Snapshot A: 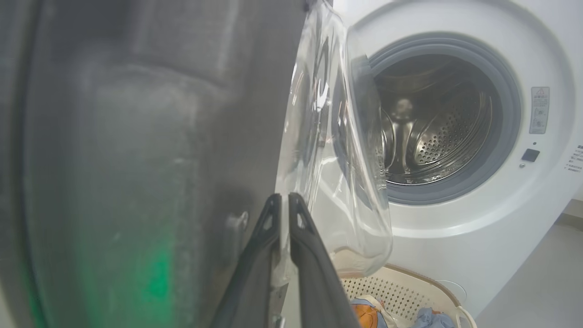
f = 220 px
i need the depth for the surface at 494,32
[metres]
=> About 0.347 m.
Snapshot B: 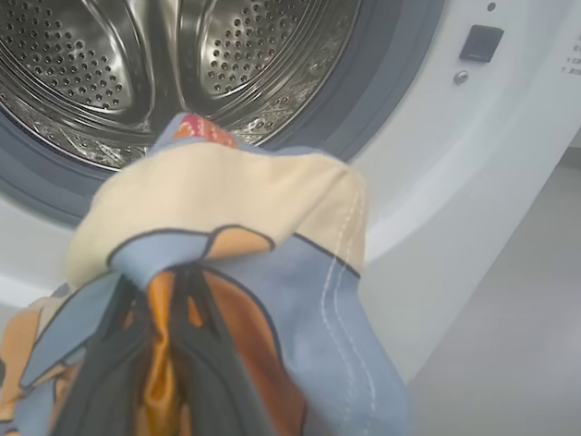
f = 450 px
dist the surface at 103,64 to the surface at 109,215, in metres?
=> About 0.565 m.
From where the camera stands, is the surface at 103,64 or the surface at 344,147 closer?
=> The surface at 344,147.
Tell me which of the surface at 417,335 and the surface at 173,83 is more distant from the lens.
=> The surface at 173,83.
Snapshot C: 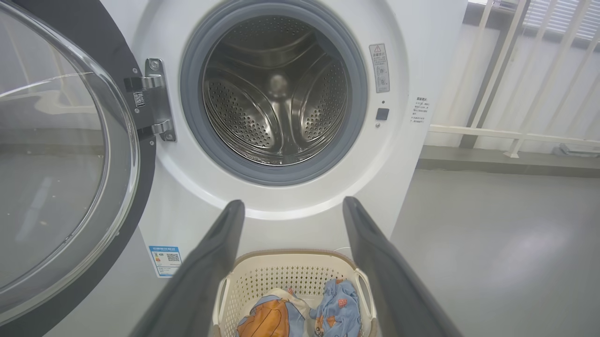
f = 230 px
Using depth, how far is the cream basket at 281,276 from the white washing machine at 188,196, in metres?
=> About 0.293 m.
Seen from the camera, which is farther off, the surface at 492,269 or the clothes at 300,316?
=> The surface at 492,269.
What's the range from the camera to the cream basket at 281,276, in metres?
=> About 0.574 m.
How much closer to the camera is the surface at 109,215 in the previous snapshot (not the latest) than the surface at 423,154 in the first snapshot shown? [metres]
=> 0.392 m.
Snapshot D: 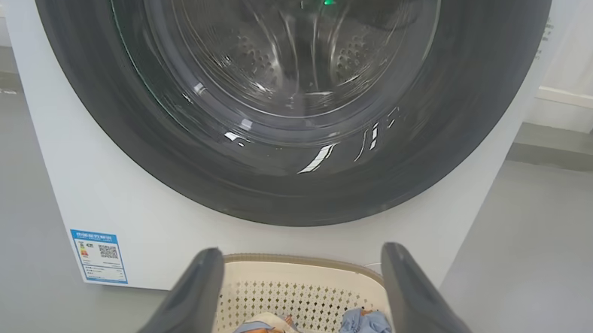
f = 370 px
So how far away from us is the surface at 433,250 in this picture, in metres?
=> About 0.561 m.
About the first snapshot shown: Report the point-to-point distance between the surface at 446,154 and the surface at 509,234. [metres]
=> About 0.212 m.
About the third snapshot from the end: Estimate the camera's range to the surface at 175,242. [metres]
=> About 0.090 m.
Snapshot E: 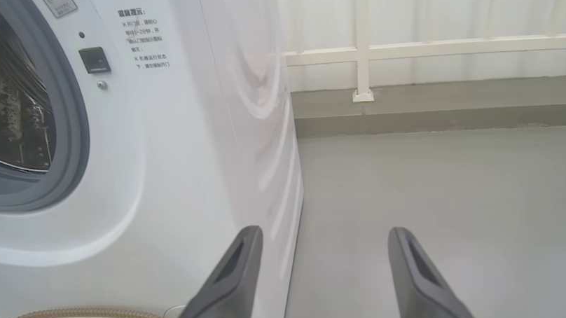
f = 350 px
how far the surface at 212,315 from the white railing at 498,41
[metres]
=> About 1.313 m.
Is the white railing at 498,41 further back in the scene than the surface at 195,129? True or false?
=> True.
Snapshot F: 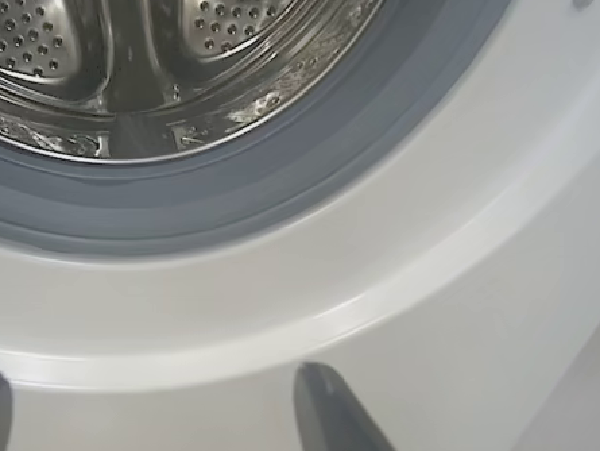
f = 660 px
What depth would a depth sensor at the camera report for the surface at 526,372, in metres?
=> About 0.441 m.
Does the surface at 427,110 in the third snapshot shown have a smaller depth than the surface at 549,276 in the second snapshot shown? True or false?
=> True.
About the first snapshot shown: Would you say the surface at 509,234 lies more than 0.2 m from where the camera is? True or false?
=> True.
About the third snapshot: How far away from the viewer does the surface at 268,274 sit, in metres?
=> About 0.567 m.
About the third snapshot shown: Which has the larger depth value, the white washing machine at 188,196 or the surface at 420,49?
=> The white washing machine at 188,196.
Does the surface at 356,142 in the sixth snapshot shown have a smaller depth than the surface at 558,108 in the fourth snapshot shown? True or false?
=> True.
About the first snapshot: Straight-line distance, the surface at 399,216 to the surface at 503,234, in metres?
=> About 0.203 m.
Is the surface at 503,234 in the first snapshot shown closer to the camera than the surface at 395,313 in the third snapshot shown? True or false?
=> False.
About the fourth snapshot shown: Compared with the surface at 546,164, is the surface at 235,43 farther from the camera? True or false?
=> False.
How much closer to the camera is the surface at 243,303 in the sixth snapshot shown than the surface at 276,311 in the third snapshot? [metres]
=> 0.103 m.
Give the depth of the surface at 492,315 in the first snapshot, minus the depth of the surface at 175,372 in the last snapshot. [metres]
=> 0.209 m.
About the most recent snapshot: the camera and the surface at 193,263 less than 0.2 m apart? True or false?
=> False.
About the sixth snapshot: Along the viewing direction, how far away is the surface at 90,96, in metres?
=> About 0.625 m.
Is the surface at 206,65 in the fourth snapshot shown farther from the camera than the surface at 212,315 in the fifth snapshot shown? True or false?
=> True.
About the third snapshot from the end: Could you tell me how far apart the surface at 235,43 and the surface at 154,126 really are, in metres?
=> About 0.135 m.
